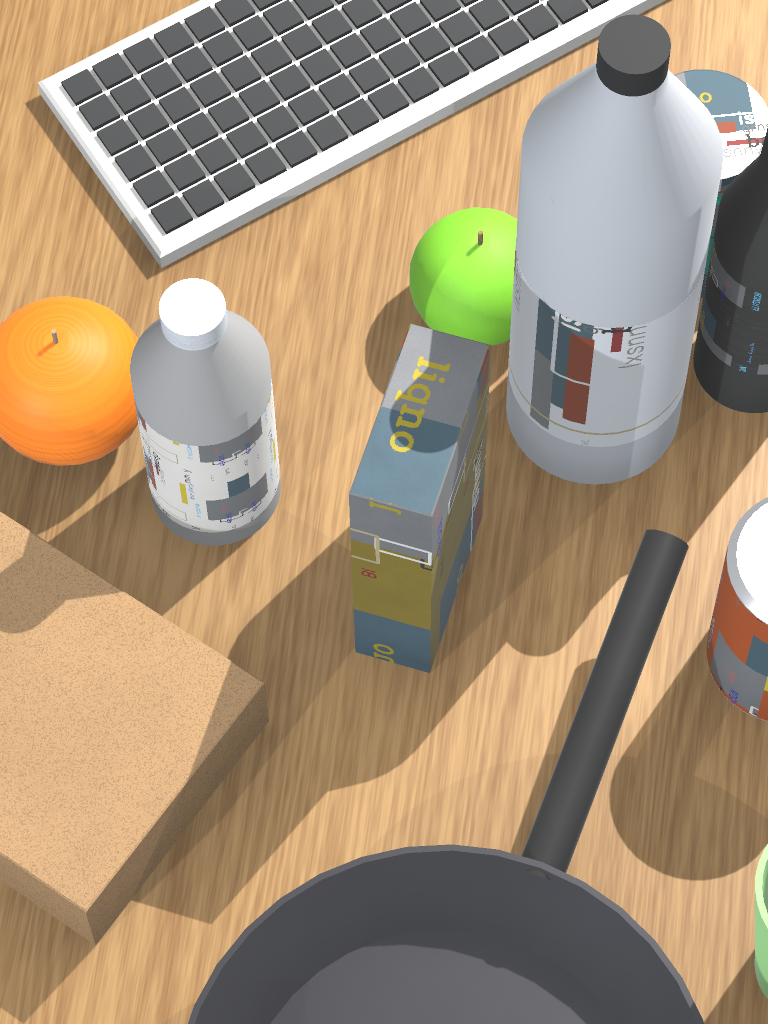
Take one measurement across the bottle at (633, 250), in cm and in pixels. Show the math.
Actual size ≈ 8.6 cm
Edge pixels: (516, 243), (706, 255)
Size in pixels = √((706 − 516)² + (255 − 243)²) = 190 px
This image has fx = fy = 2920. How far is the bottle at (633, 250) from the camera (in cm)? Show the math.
Depth = focal length × actual size / size in pixels = 2920 × 8.6 / 190 = 132.2 cm
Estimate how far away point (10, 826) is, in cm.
133.3
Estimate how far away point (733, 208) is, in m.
1.357
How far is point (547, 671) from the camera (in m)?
1.418
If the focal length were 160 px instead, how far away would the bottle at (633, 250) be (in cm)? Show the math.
Depth = focal length × actual size / size in pixels = 160 × 8.6 / 190 = 7.2 cm
